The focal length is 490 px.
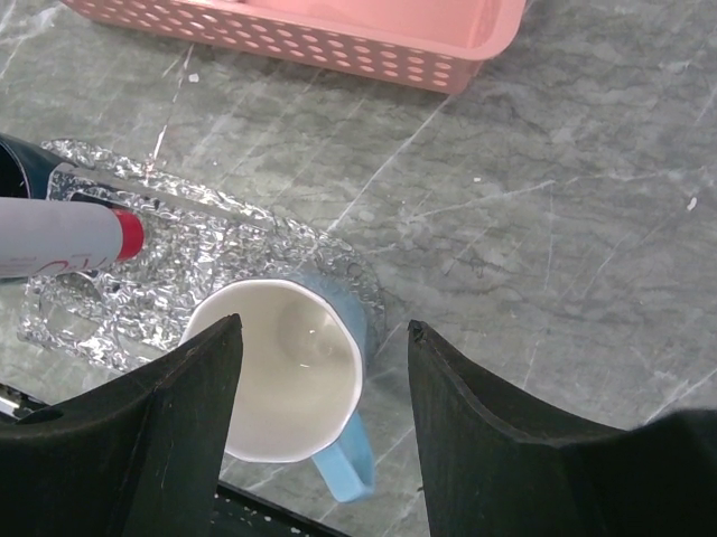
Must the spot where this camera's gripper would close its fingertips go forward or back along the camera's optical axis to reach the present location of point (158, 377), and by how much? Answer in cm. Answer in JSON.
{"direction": "back", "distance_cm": 5.6}

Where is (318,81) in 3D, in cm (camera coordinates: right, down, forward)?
(-2.7, -12.4, 31.9)

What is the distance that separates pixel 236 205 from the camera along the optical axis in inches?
12.86

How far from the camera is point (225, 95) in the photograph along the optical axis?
1.067 ft

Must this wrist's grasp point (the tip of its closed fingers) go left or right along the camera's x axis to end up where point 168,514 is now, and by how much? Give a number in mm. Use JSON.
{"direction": "left", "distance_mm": 23}

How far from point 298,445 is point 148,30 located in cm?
28.6

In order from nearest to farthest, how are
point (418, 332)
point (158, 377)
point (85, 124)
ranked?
point (158, 377), point (418, 332), point (85, 124)

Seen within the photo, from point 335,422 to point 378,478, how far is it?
0.429ft

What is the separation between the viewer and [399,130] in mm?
316

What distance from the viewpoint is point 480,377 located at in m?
0.10

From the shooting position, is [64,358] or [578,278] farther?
[64,358]

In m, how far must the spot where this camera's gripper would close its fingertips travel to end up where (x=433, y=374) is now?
0.05

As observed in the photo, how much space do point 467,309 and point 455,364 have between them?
0.22 metres

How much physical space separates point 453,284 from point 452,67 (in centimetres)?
13.2

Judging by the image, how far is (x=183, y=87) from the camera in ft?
1.07

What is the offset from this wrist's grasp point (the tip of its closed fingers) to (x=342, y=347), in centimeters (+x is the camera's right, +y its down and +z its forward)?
(0.0, 3.4, 16.9)

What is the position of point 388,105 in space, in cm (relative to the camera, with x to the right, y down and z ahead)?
(1.9, -10.6, 31.6)

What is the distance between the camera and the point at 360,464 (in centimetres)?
23.0

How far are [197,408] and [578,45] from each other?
314 millimetres

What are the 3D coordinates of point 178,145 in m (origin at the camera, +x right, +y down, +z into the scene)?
(-0.124, -0.084, 0.329)

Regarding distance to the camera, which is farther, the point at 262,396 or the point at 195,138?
the point at 195,138

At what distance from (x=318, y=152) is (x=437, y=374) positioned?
0.807 feet

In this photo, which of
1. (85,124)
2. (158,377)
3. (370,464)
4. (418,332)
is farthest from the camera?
(85,124)

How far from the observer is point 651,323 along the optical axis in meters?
0.31

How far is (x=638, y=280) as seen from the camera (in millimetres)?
306

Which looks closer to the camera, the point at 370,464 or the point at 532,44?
the point at 370,464

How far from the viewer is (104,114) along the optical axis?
0.33 m
